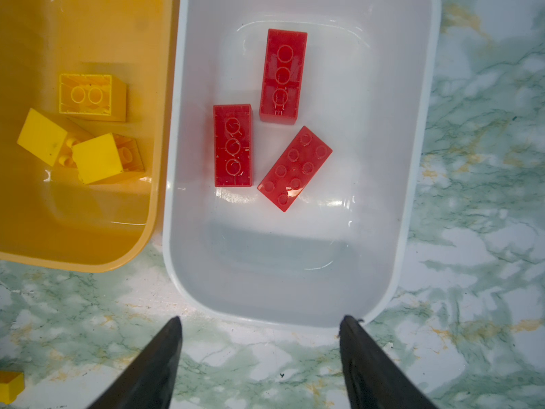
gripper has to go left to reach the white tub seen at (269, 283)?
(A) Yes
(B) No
B
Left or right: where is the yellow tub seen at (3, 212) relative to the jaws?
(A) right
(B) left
B
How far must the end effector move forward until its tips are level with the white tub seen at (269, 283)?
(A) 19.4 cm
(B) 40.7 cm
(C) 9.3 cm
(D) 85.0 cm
C
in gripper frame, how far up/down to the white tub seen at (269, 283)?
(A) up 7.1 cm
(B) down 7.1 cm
B
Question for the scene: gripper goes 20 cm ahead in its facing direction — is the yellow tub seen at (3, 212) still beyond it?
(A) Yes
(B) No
B
